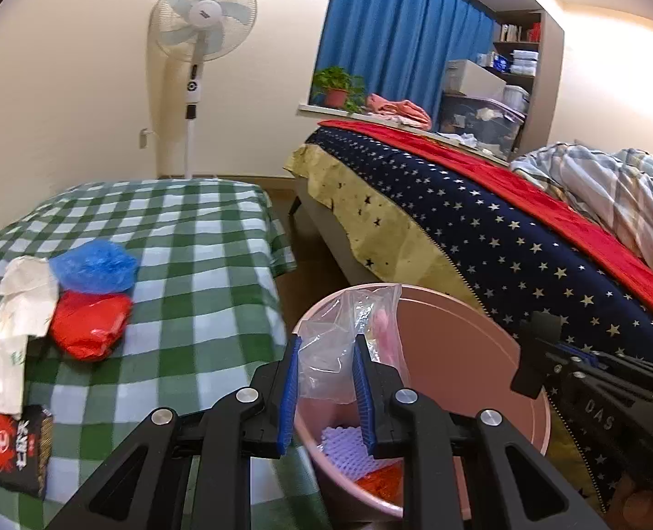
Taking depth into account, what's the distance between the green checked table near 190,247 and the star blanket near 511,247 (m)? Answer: 0.351
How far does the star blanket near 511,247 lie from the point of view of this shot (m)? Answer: 0.260
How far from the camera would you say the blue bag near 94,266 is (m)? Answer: 0.177
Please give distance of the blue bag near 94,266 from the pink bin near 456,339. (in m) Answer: 0.379
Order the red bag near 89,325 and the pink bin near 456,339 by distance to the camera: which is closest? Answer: red bag
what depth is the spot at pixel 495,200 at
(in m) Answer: 0.297
